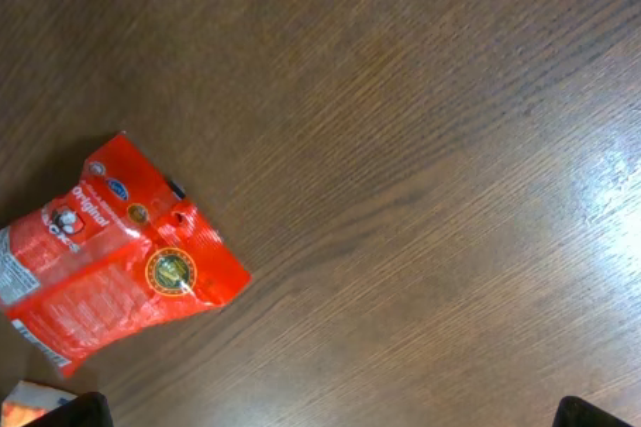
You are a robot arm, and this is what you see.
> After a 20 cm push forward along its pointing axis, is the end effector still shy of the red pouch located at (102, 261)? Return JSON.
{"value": false}
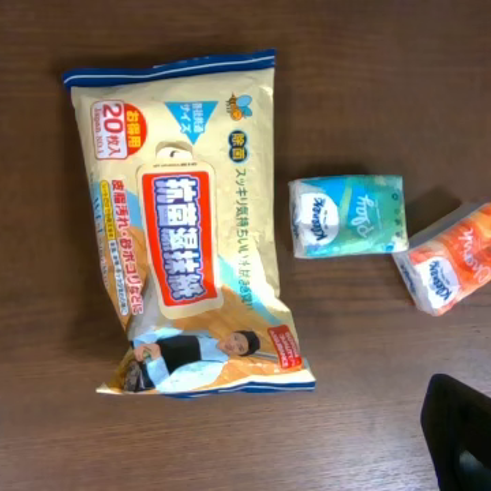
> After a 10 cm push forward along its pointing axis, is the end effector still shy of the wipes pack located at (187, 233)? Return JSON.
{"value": true}
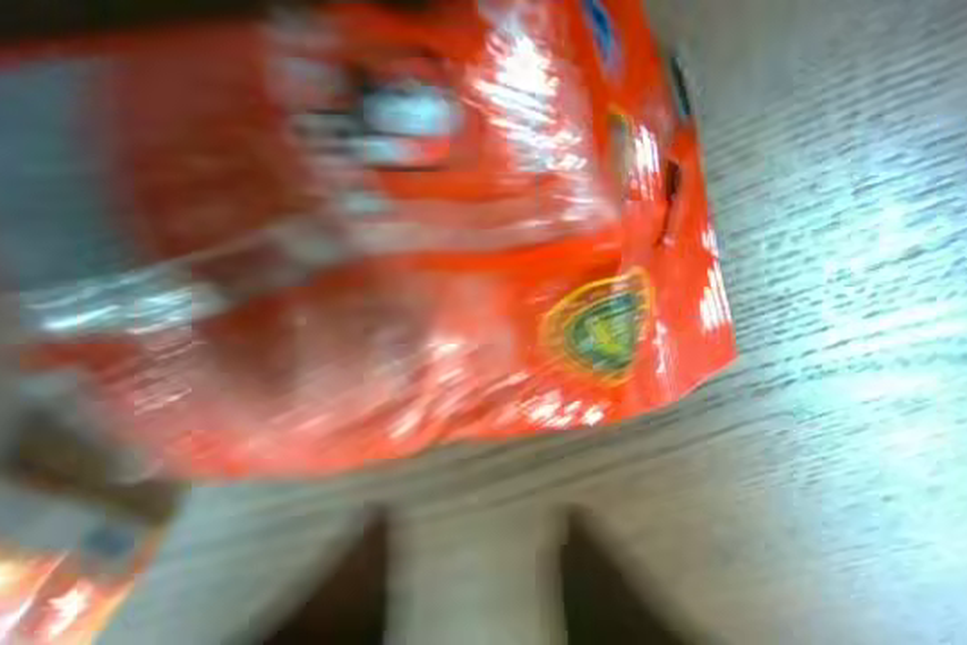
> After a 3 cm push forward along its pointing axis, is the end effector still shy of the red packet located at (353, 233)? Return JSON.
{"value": false}
